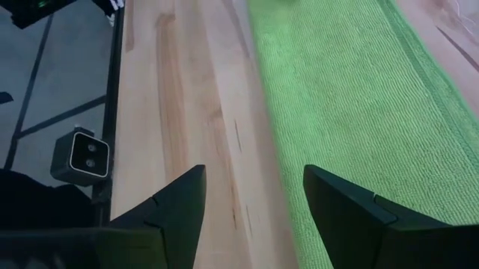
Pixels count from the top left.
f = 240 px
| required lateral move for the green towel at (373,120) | right |
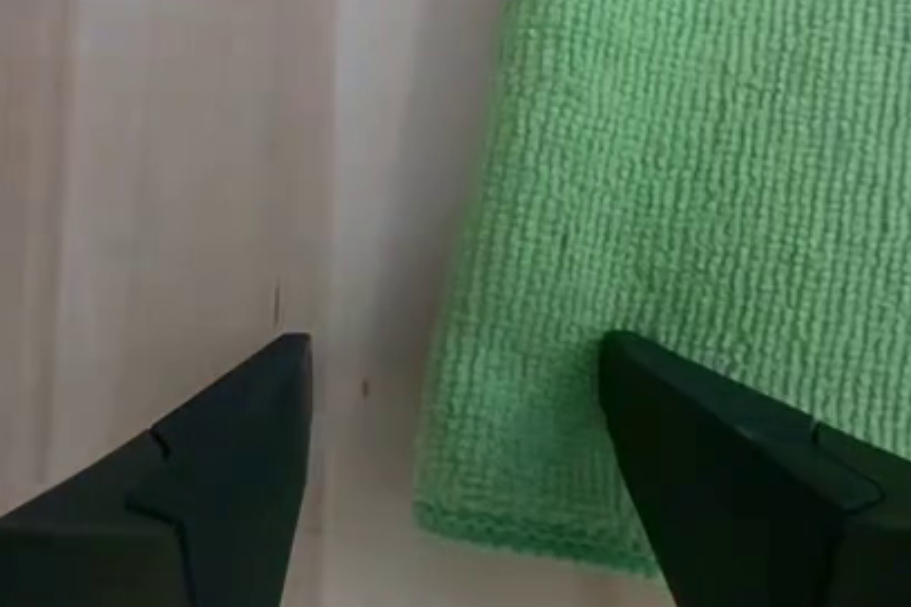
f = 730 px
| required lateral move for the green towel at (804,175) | right |
